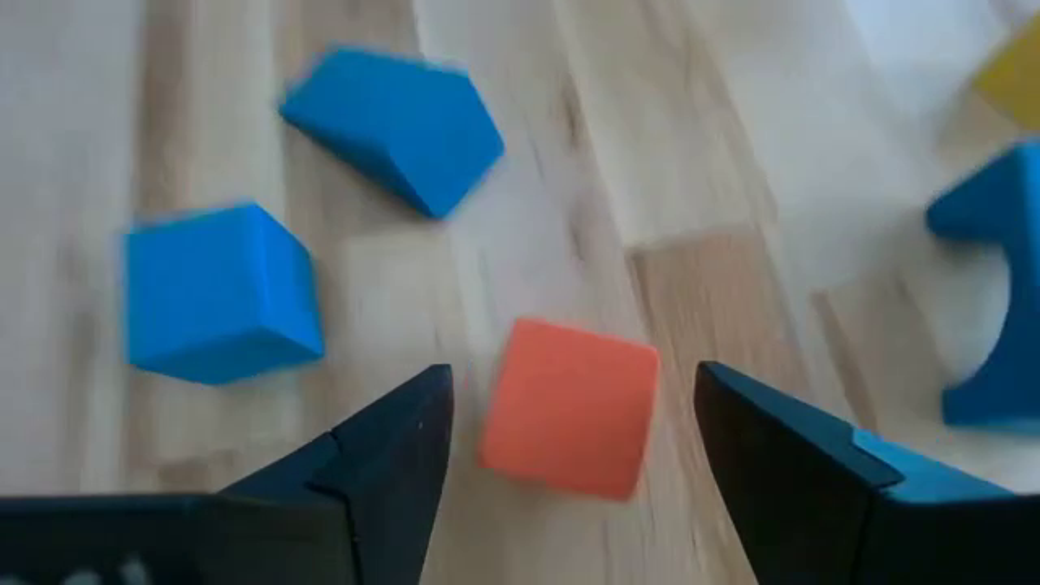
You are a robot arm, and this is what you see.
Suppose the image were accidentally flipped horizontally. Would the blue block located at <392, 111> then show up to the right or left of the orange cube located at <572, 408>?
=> right
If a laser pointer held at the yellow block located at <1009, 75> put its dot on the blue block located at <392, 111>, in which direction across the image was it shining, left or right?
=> left
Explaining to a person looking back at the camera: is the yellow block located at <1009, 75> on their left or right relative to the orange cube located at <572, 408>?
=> left
